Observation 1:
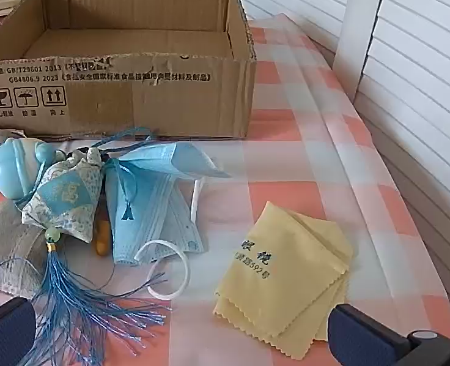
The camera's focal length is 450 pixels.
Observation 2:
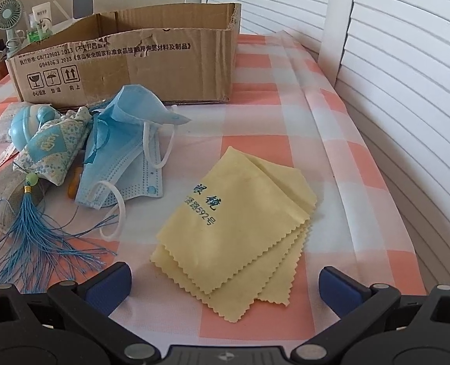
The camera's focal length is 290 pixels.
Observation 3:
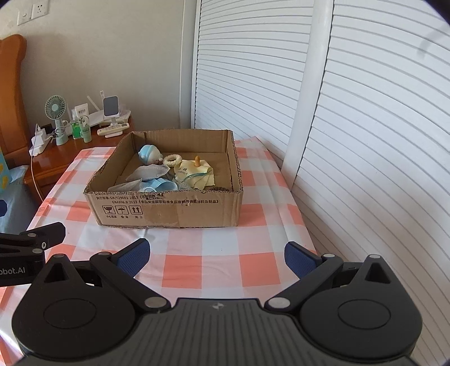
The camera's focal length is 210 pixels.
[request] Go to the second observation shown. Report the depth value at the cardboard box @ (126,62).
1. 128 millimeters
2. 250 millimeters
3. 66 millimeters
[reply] 2. 250 millimeters
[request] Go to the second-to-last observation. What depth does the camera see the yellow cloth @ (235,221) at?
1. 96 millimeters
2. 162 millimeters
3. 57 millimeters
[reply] 2. 162 millimeters
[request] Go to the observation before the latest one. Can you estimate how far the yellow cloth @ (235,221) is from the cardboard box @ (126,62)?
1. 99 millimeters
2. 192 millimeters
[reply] 2. 192 millimeters
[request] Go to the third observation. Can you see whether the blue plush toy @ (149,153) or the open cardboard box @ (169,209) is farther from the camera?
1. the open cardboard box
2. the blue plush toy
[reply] 2. the blue plush toy
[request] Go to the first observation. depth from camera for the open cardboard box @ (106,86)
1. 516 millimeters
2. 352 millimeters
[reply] 2. 352 millimeters
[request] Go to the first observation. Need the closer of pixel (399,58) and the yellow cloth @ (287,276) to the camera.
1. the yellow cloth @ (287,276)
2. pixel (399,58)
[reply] 1. the yellow cloth @ (287,276)
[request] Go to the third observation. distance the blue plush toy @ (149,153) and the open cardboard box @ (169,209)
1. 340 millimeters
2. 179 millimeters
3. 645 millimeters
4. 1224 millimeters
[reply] 2. 179 millimeters
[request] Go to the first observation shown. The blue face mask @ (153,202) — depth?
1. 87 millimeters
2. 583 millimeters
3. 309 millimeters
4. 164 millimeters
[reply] 3. 309 millimeters
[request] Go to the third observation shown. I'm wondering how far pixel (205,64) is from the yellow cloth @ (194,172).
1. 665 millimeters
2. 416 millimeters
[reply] 1. 665 millimeters
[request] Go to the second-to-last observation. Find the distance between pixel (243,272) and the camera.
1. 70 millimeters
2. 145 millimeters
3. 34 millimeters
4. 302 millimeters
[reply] 2. 145 millimeters
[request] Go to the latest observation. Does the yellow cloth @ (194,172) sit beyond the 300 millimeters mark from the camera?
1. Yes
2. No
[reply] 1. Yes
